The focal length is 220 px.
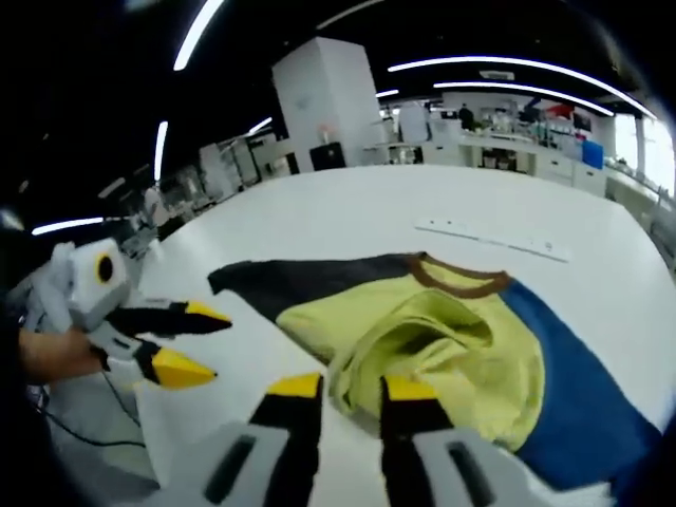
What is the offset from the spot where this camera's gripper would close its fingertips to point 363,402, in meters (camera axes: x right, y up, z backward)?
(0.001, -0.039, -0.017)

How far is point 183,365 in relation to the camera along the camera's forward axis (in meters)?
0.097

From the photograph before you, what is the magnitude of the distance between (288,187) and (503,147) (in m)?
2.014

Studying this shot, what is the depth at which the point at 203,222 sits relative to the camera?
1097 millimetres

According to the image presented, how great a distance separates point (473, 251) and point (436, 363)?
249 millimetres

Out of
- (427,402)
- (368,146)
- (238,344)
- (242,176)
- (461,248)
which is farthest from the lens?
(242,176)

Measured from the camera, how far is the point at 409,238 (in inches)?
15.02

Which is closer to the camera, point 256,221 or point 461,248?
point 461,248

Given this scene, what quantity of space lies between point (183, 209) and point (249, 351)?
5712 mm

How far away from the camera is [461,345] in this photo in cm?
13.6

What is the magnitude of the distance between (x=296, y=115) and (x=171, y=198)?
4.117 metres

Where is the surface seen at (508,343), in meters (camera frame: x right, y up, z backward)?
(0.156, -0.067, -0.167)

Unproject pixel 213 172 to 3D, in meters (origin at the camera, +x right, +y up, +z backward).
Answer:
(-3.595, 2.740, -4.723)

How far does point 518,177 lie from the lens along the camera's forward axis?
583 millimetres

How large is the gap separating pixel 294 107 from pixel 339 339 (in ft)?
10.619

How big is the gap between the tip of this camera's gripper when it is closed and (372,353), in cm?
2.6

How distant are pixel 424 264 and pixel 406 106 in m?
2.305

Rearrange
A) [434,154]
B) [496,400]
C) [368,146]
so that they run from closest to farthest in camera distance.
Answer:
[496,400]
[434,154]
[368,146]

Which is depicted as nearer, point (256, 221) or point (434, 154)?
point (256, 221)

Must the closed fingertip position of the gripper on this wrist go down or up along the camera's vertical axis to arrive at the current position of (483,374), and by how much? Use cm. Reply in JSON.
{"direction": "down", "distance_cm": 3.2}

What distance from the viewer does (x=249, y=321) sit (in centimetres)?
29.2

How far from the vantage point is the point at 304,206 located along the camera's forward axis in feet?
2.307

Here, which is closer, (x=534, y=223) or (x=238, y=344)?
(x=238, y=344)

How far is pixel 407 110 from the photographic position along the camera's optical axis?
176.8 cm

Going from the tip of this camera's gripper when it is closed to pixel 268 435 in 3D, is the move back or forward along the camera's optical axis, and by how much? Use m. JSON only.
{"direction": "back", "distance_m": 0.072}

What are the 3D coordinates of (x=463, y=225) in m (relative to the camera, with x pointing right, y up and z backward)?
(0.220, 0.094, -0.378)

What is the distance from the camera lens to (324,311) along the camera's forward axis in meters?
0.269
